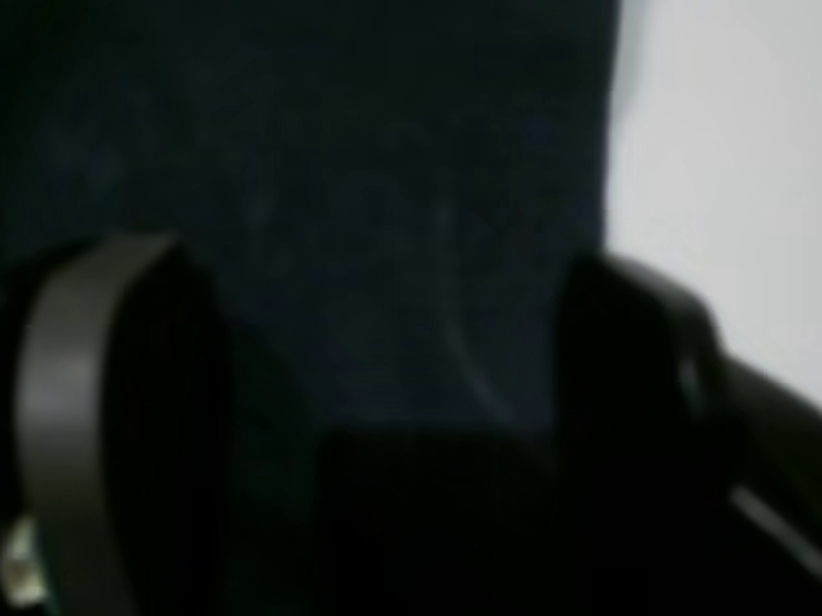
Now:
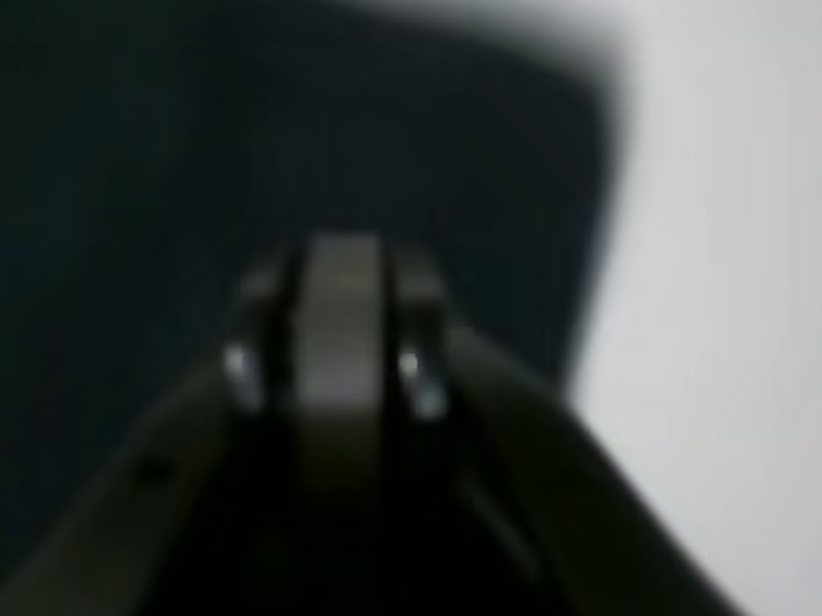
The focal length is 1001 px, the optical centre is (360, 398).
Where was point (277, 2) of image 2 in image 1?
out of view
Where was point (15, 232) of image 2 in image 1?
out of view
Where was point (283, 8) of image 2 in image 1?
out of view
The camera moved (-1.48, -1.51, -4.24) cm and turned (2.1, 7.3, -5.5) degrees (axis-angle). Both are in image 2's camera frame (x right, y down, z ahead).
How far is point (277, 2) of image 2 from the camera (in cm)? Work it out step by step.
Match in image 1: out of view, so can't triangulate
Depth by eye ≈ 16.4 cm
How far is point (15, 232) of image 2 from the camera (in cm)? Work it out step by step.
Match in image 1: out of view, so can't triangulate
Depth by eye ≈ 15.1 cm
